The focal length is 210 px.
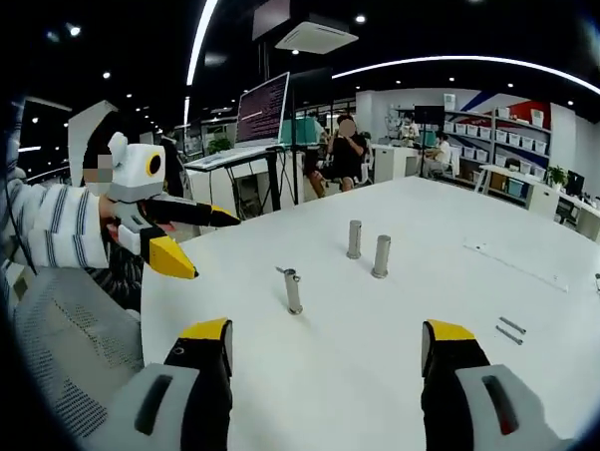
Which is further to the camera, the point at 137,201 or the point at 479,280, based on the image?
the point at 479,280

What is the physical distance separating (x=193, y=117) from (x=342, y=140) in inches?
171.42

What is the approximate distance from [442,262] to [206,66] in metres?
4.750

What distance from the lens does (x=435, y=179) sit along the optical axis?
3.339 meters

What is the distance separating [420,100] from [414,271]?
229.36 inches

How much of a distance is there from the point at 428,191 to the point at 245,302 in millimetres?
772

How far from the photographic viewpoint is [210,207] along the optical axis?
0.275 m

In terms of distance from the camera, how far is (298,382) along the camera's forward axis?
0.162m

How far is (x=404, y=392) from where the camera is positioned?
0.132 meters

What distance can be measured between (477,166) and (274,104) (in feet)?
16.215

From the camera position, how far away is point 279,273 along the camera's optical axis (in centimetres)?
33.2

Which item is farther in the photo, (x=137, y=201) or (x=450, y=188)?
(x=450, y=188)

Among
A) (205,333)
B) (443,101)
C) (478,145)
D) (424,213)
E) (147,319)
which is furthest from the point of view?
(443,101)

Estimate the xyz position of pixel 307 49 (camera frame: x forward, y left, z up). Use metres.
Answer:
(2.553, -0.047, 2.871)

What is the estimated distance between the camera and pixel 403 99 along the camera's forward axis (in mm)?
4471

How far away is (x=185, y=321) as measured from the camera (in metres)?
0.238

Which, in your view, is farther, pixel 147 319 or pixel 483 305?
pixel 147 319

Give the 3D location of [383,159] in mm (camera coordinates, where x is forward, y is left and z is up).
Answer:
(3135, -1340, 1093)

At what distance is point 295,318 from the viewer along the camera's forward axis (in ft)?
0.795

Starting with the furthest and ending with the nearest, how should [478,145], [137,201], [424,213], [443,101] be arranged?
[443,101] > [478,145] > [424,213] > [137,201]

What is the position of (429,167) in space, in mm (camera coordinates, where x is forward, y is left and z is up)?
(3266, -2356, 1101)

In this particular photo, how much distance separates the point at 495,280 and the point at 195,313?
18.82 inches

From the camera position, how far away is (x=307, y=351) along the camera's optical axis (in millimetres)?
196
